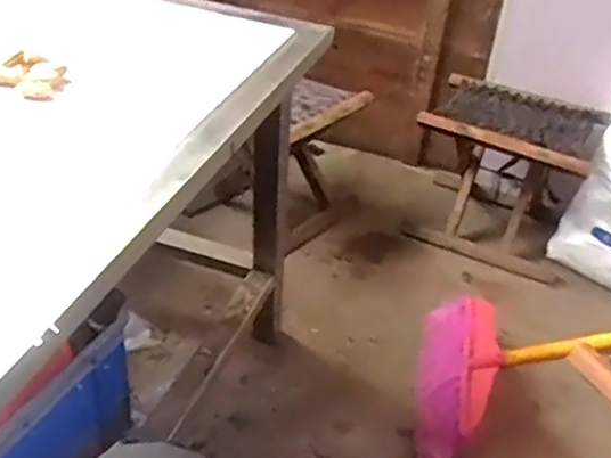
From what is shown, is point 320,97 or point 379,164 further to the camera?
point 379,164

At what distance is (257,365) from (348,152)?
2.116 ft

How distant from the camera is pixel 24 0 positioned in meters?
0.858

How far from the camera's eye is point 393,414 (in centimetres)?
108.2

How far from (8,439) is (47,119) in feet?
1.237

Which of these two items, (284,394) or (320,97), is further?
(320,97)

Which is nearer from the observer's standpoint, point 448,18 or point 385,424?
point 385,424

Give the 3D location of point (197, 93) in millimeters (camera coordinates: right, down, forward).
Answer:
(-105, -132, 692)

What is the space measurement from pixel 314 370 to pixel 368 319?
0.137 meters

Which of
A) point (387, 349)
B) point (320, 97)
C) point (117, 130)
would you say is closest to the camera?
point (117, 130)

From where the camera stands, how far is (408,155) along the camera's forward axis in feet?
5.064

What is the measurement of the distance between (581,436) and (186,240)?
0.659 m

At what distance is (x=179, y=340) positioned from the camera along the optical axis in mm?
1090

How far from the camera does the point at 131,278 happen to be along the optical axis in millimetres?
1300

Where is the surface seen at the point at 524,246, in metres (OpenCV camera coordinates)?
(0.426, 0.034, 1.365)

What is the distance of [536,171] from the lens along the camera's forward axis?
1.289 metres

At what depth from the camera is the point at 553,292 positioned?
4.250 ft

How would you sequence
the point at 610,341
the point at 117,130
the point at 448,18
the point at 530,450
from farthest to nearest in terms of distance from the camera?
the point at 448,18 > the point at 530,450 > the point at 610,341 > the point at 117,130

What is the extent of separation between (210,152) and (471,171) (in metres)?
0.830

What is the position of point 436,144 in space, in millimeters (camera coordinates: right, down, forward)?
(275, -179, 1485)

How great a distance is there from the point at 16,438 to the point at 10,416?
0.026 m

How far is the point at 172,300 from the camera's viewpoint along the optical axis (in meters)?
1.274

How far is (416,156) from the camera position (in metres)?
1.540
